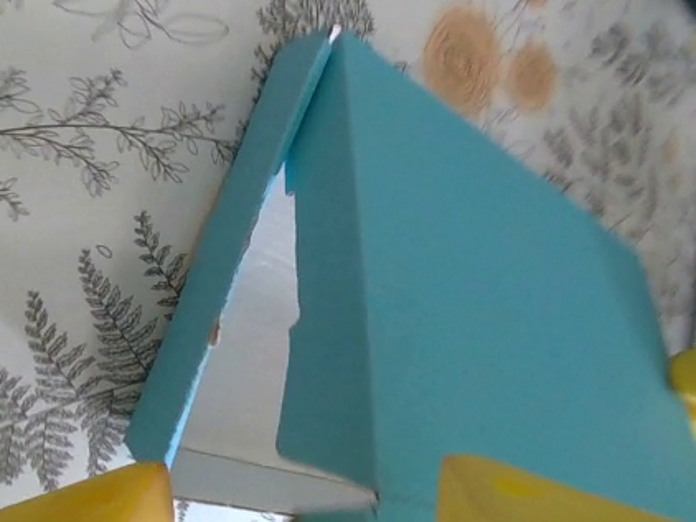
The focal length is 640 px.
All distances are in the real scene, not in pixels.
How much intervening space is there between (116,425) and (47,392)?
24 mm

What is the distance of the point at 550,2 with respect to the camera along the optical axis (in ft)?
0.908

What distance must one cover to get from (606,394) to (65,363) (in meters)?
0.168

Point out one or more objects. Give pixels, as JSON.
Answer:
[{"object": "blue panel", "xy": [487, 307]}]

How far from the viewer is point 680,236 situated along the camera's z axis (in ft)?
1.224

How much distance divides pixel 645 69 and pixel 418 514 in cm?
28.2

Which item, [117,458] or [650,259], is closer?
[117,458]

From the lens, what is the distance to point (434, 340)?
151 mm

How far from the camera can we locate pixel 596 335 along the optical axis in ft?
0.749

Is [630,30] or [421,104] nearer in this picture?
[421,104]

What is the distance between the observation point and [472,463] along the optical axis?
0.289 ft

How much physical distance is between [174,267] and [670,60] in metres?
0.282

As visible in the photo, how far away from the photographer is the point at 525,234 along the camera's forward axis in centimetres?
21.9

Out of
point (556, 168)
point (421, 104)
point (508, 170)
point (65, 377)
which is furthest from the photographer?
point (556, 168)

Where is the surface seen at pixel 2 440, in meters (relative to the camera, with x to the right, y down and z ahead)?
(-0.096, 0.050, 0.170)

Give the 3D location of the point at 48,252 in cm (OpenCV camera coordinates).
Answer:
(-8.2, -0.2, 17.0)

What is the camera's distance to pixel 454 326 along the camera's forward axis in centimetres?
16.1

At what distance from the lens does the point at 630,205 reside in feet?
1.107
